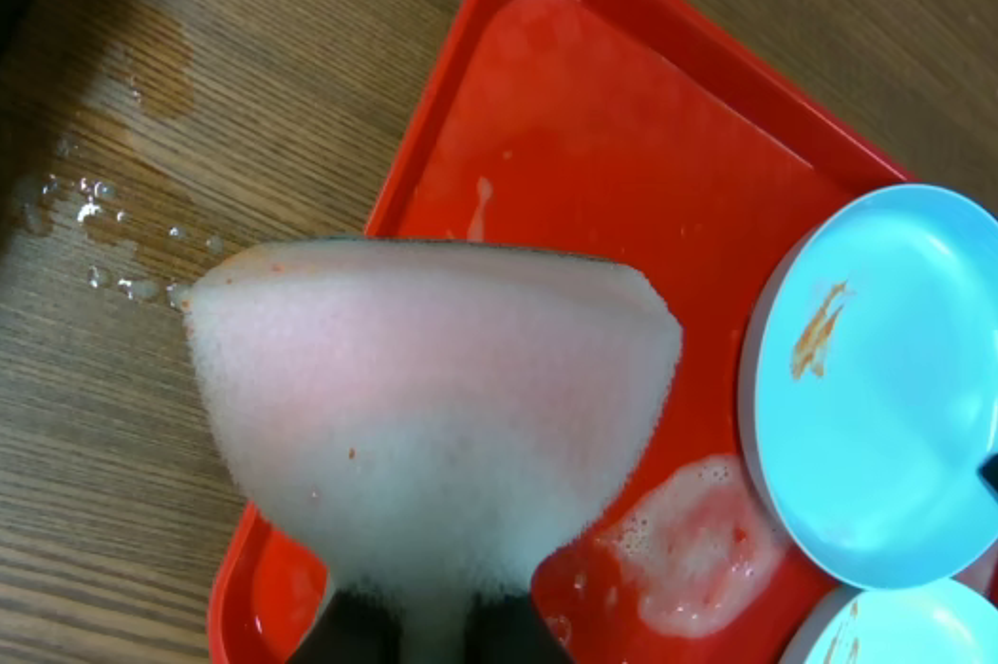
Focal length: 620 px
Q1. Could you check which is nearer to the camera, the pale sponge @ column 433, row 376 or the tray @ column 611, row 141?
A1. pale sponge

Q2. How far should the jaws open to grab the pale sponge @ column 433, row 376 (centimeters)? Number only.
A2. 5

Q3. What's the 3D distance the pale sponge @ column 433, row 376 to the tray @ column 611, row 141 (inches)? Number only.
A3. 8

